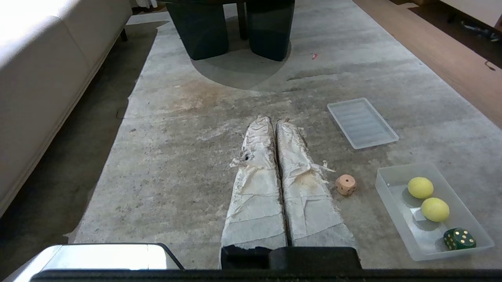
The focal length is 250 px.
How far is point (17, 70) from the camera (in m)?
0.789
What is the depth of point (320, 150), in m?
0.955
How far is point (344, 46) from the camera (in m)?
1.485
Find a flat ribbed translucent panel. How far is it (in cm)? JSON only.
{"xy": [362, 122], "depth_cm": 103.5}
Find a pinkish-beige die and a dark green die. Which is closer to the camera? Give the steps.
Pinkish-beige die: pixel (346, 185), depth ≈ 79.0 cm
Dark green die: pixel (459, 238), depth ≈ 64.7 cm
Compare the depths: 64.7 < 79.0
Closer: dark green die
